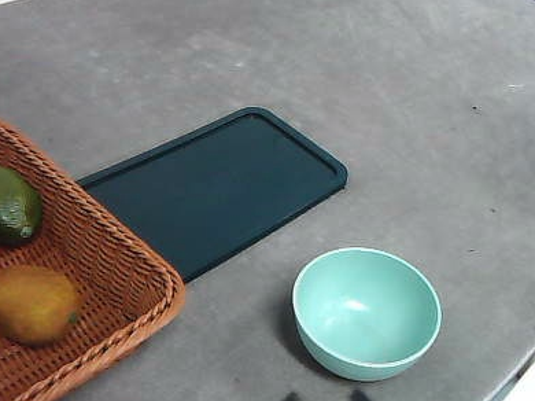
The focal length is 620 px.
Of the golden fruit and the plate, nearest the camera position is the golden fruit.
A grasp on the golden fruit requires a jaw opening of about 7 centimeters.
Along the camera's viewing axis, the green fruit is 50 centimeters out.
